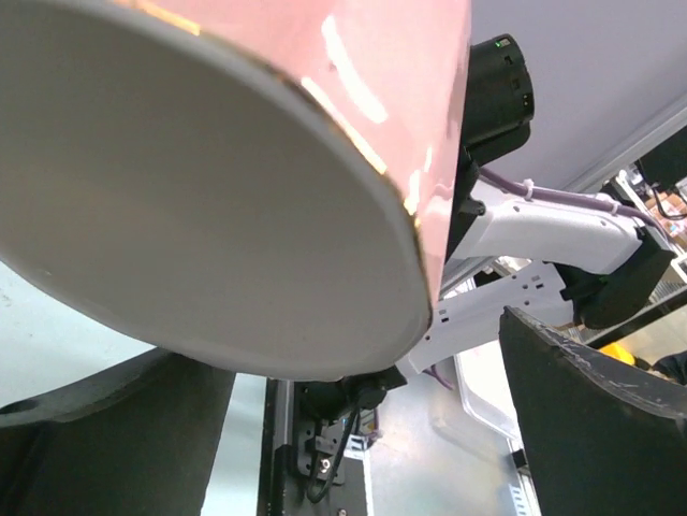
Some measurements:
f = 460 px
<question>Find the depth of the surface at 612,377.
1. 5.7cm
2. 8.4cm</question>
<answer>2</answer>
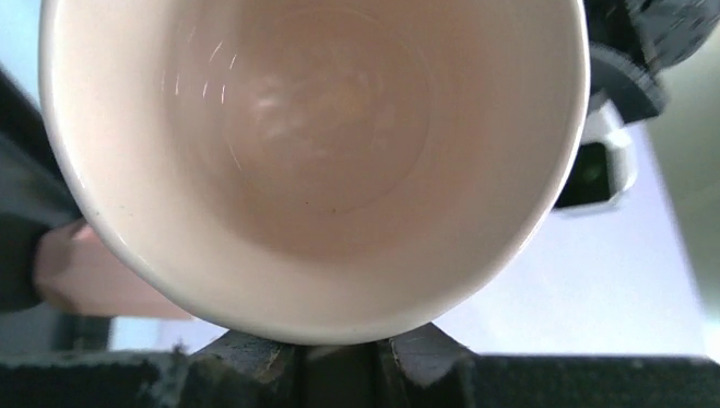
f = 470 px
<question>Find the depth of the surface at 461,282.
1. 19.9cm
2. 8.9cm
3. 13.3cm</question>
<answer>2</answer>
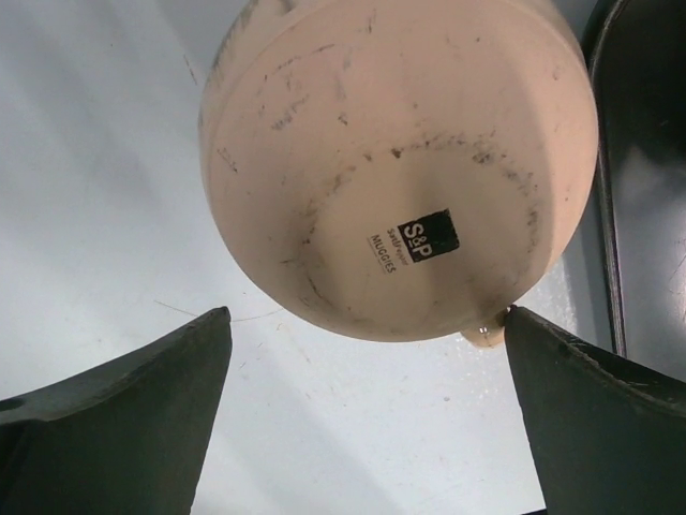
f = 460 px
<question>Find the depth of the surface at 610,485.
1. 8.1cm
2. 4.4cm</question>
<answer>1</answer>
